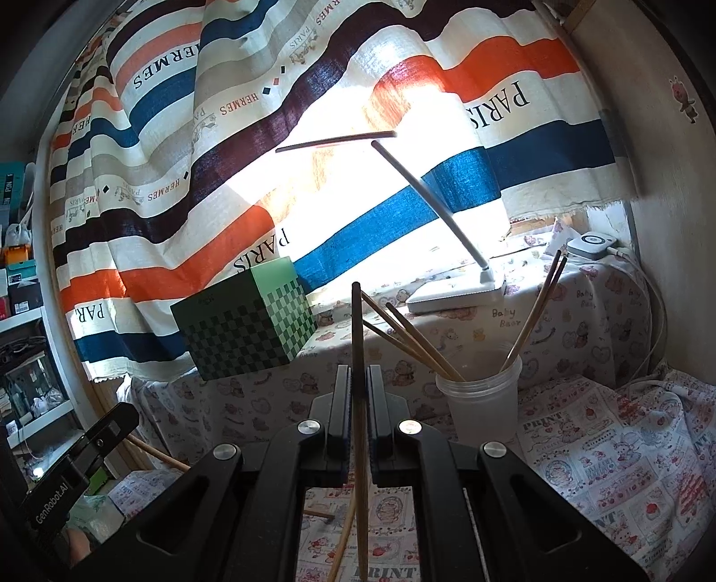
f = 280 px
What's the camera's distance to the dark-tipped chopstick seen at column 356, row 340? Answer in cm. Digits only.
12
distance camera the spot at column 255, row 120
Answer in cm. Digits only.
39
Is the spot at column 228, row 461 nearer than 10 centimetres to the camera or not? Reply YES or NO.
YES
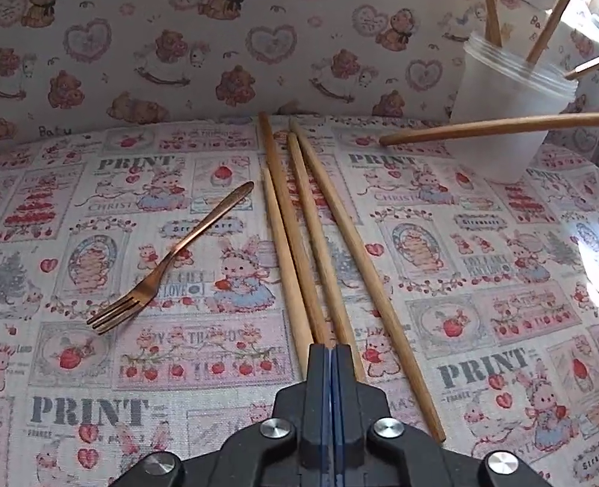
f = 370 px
What's the camera's distance to the spot at column 515, row 404? Answer in cm. Digits only.
14
distance camera the spot at column 375, row 427
Answer in cm. Digits only.
7
Is the spot at column 126, row 363 nearer than 30 centimetres to the camera or not? Reply YES or NO.
YES
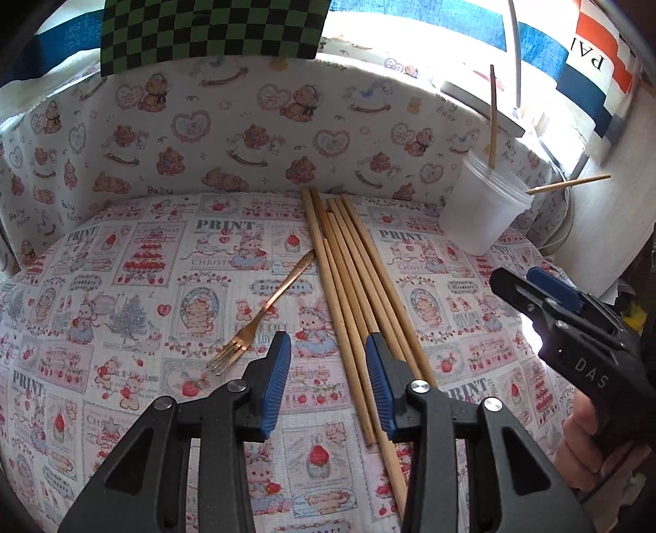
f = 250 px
What's the camera's distance to the loose chopsticks seen at column 353, row 279? Answer in cm. Digits only.
20
distance camera the fork seen at column 262, row 311
Answer in cm. Digits only.
16
Is the printed tablecloth seen at column 122, row 287 nearer than 22 centimetres to the camera or not? Reply YES or NO.
YES
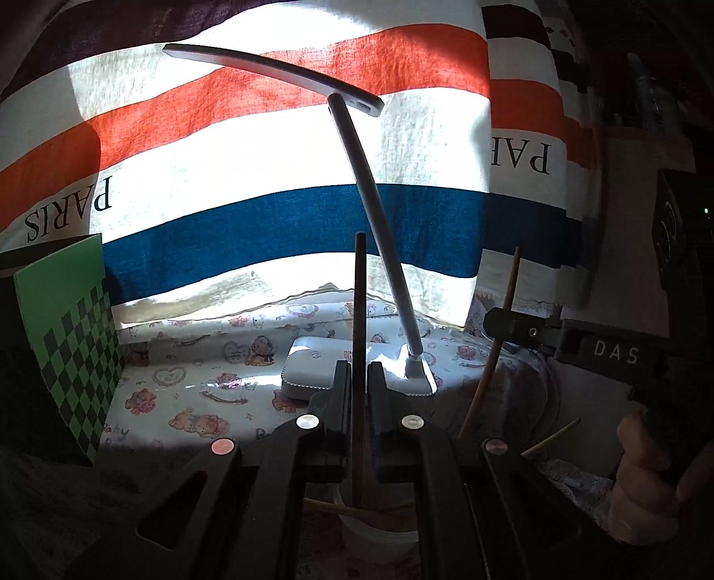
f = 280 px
What's the camera's distance to the patterned tablecloth seen at column 192, row 379? Answer in cm. Digits only.
21
distance camera the white cup seen at column 379, row 533
Answer in cm. Digits only.
14
Is the spot at column 462, row 138 nearer than 10 centimetres to the camera or not? Reply YES or NO.
NO
